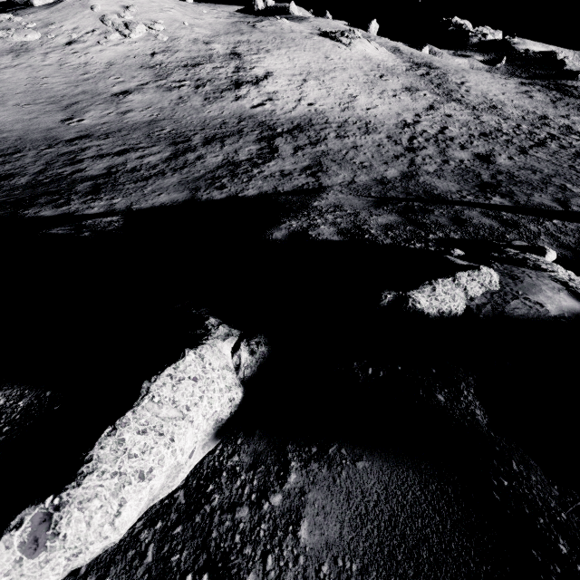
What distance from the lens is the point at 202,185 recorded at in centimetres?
896

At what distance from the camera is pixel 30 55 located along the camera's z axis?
19.2 meters

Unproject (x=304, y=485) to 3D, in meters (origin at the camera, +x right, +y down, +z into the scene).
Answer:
(0.07, 0.94, 1.39)

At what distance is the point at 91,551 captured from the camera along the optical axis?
808 mm

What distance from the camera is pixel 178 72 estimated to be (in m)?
20.0

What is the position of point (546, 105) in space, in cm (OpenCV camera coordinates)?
(2334, -1675, 2634)

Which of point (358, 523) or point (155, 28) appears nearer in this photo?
point (358, 523)

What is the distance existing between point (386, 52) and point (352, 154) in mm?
39137

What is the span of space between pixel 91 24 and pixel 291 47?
16841mm

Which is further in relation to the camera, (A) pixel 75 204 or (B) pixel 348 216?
(A) pixel 75 204

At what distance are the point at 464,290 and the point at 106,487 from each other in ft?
8.47

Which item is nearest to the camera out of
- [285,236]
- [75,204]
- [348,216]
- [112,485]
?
[112,485]

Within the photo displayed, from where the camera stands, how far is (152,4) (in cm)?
2742

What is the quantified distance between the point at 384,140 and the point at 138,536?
16.3m

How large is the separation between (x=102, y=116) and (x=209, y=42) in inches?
699

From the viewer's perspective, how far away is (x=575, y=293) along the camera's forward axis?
101 inches

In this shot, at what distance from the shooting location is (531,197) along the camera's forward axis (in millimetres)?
8523

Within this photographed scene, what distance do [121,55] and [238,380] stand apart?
2851cm

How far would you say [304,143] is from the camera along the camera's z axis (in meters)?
13.2

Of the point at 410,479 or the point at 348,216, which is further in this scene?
the point at 348,216

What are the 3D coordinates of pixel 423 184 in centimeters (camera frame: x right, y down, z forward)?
(435, -344, 945)

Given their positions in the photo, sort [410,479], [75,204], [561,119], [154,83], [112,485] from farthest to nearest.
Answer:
1. [561,119]
2. [154,83]
3. [75,204]
4. [410,479]
5. [112,485]

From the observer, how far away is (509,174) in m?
10.7
